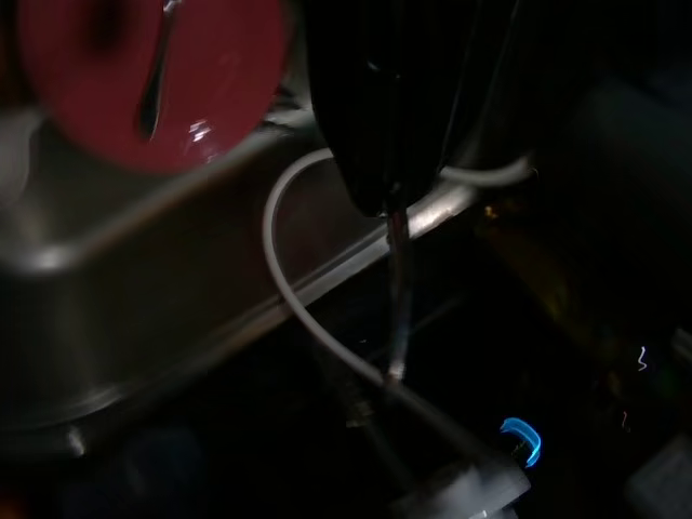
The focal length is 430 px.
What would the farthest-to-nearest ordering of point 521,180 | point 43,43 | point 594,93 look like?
1. point 521,180
2. point 594,93
3. point 43,43

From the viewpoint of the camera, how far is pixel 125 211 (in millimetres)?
468

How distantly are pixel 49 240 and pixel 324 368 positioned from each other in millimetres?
316

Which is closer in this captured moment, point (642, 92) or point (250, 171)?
point (642, 92)

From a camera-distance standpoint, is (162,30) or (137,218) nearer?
(162,30)

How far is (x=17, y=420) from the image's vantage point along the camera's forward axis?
1.182ft

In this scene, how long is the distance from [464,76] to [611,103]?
411 millimetres

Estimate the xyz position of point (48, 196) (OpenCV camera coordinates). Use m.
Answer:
(-0.293, -0.070, 0.424)

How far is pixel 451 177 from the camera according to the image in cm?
44.1

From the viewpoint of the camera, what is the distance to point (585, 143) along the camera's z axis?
39.2cm

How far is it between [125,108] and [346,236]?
0.238 m

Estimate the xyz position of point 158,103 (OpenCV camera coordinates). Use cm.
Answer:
(-16.3, -14.5, 37.7)

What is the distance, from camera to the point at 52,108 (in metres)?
0.331

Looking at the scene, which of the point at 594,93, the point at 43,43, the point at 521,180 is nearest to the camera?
the point at 43,43

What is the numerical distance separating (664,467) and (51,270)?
679mm

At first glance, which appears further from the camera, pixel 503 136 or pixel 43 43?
pixel 503 136

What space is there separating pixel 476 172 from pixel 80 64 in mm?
365

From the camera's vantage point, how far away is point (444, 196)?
1.511 feet

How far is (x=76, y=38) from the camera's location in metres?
0.313

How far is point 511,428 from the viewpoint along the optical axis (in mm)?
476

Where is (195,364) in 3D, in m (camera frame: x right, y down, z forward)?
(-0.151, 0.101, 0.440)

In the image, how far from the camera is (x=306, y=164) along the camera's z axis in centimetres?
46.4

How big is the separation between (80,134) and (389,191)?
36.3cm
